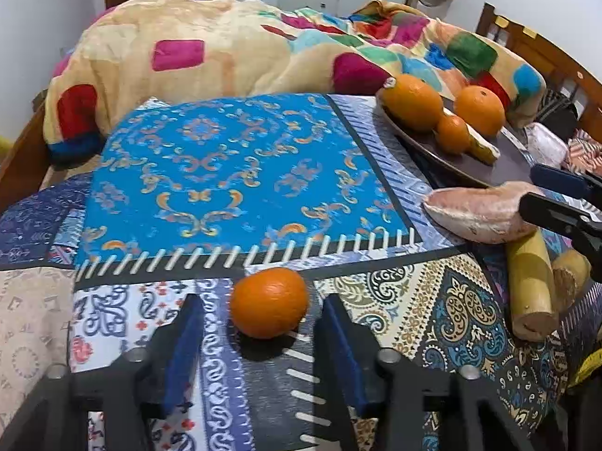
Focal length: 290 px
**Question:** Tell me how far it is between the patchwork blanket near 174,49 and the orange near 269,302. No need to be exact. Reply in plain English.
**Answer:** distance from the patchwork blanket near 174,49 to the orange near 269,302 is roughly 0.49m

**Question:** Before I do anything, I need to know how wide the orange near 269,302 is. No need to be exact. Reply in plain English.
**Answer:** From the image, the width of the orange near 269,302 is estimated at 0.03m.

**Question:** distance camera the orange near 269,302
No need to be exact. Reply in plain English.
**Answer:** Judging by eye, the orange near 269,302 is 0.10m from the camera.

